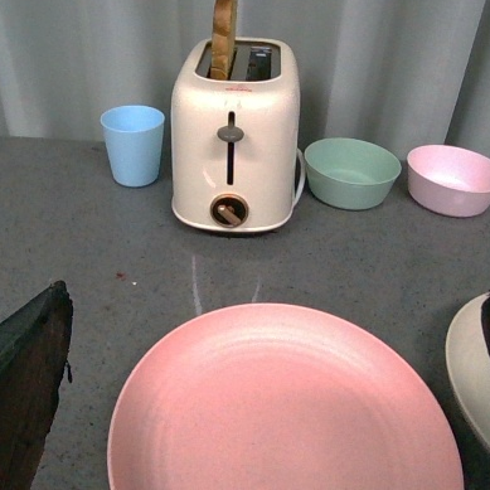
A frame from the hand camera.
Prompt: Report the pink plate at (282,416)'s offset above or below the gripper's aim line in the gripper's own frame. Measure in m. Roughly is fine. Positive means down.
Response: 0.26

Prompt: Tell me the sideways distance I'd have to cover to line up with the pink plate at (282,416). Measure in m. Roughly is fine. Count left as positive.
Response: -0.03

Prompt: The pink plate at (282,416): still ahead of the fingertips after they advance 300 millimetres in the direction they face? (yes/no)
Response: No

